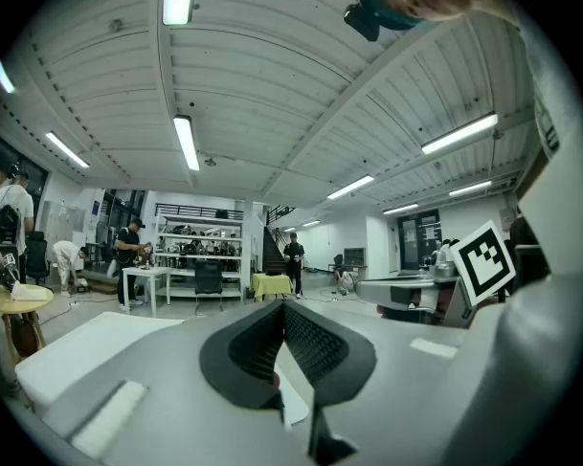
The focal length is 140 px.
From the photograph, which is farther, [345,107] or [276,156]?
[276,156]

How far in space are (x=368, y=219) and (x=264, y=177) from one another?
3.72 metres

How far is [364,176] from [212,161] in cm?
270.9

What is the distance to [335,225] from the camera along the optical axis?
18.786 feet

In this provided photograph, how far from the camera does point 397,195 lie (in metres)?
4.17

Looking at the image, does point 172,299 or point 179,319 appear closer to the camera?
point 179,319

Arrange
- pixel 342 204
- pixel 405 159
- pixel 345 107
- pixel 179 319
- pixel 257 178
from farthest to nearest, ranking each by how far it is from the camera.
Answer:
1. pixel 342 204
2. pixel 257 178
3. pixel 405 159
4. pixel 179 319
5. pixel 345 107

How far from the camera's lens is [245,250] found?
11.456ft

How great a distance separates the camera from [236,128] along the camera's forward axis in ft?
5.83

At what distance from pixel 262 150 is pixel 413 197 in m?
4.99

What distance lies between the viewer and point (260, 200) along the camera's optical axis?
158.76 inches

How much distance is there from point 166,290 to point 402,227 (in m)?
8.31

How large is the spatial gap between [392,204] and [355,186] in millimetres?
3069

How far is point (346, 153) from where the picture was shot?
2.41 meters

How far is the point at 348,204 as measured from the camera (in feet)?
16.34

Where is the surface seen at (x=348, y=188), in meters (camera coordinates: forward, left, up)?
(2.928, -1.244, 0.969)

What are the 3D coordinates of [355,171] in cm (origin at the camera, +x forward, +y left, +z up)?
(300.6, -147.4, 139.6)

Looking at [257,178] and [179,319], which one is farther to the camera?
[257,178]

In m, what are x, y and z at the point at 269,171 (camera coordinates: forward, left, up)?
(3.045, 0.486, 1.374)

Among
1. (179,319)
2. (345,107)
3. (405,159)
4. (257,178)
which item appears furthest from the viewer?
(257,178)

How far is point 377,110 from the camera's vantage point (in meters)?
1.41

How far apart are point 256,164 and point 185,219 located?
6.578 feet

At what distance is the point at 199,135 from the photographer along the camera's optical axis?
69.55 inches
